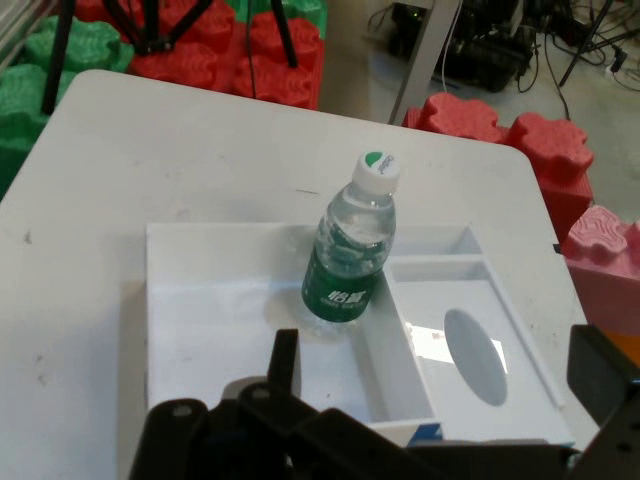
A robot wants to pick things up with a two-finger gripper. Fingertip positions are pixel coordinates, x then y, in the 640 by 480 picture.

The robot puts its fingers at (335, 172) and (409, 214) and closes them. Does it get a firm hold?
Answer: Yes

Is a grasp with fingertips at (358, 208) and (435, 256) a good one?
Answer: No

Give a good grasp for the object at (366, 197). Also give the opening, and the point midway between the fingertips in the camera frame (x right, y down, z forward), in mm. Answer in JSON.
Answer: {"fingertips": [[330, 190], [405, 214]], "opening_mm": 58, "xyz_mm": [35, -28, 444]}

